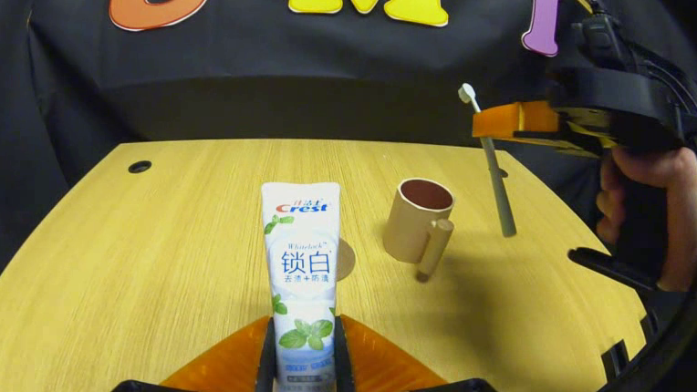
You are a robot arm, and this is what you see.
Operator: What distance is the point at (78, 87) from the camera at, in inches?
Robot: About 16.2in.
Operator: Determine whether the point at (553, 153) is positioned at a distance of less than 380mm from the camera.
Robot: No.
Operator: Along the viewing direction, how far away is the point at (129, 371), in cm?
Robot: About 16.3cm.
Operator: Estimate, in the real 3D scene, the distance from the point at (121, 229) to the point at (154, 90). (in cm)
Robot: About 38.5cm.
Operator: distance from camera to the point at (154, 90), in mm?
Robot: About 494mm.
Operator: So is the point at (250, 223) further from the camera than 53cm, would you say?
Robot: No.
